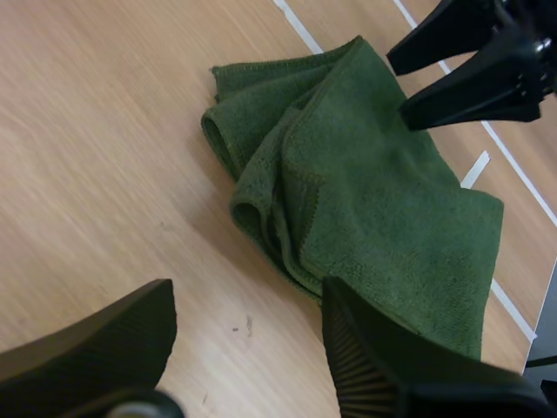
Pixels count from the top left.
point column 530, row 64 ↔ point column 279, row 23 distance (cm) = 21.1
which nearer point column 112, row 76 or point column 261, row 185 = point column 261, row 185
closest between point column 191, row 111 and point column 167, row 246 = point column 167, row 246
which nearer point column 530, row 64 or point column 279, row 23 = point column 530, row 64
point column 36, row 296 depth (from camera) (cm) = 16.4
